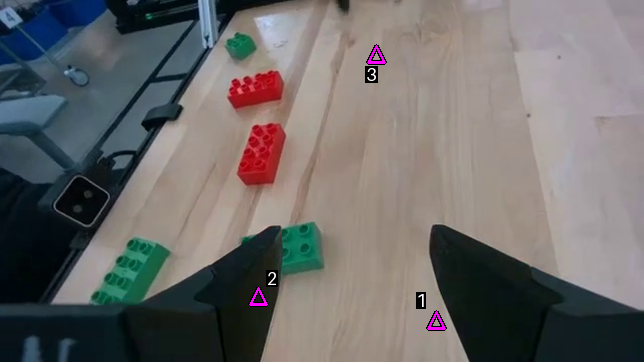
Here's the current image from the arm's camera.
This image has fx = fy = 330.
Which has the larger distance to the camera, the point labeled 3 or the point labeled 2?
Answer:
The point labeled 3.
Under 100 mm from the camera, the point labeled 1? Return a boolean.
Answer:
False
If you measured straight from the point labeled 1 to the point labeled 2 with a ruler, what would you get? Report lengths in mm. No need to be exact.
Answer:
167 mm.
